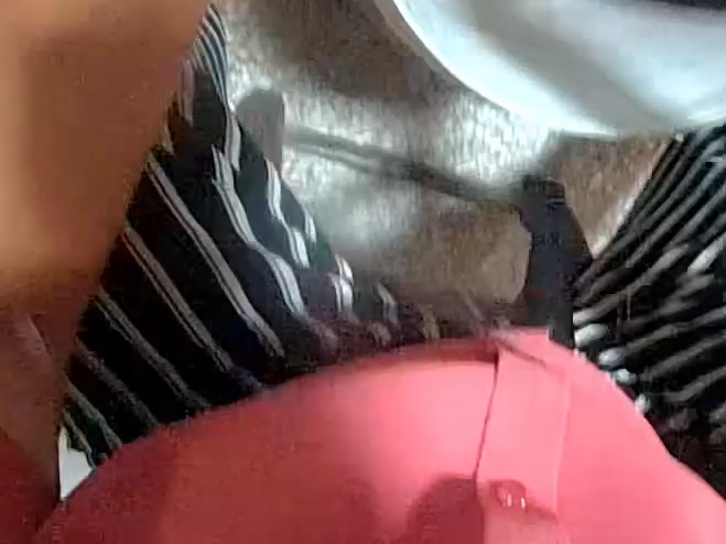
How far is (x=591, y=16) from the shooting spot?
441 millimetres

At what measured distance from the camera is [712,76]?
0.347 m

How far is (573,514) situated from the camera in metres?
0.201

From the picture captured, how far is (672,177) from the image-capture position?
0.501 m

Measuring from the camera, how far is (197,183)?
0.258 metres
